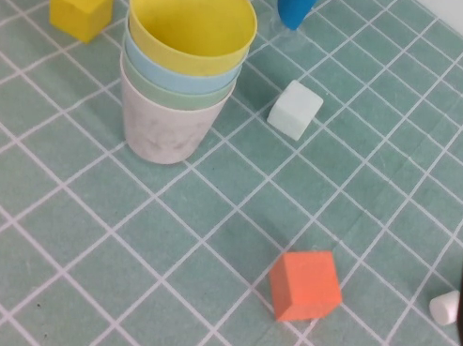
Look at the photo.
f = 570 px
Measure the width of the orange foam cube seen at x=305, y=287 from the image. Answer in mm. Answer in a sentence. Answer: Measured across, the orange foam cube seen at x=305, y=287 comes to 48 millimetres.
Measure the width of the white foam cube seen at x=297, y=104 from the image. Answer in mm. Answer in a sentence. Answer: Measured across, the white foam cube seen at x=297, y=104 comes to 33 millimetres.
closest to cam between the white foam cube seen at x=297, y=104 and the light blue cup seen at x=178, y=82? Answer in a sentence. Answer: Of the white foam cube seen at x=297, y=104 and the light blue cup seen at x=178, y=82, the camera is closer to the light blue cup.
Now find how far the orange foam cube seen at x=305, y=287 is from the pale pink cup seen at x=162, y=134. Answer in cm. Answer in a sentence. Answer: Between the pale pink cup seen at x=162, y=134 and the orange foam cube seen at x=305, y=287, the distance is 14.8 centimetres.
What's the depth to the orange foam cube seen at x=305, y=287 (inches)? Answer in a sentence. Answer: Along the camera's viewing axis, the orange foam cube seen at x=305, y=287 is 15.3 inches out.
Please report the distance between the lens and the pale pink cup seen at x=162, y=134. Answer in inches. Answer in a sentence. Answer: The distance from the camera to the pale pink cup seen at x=162, y=134 is 16.1 inches.
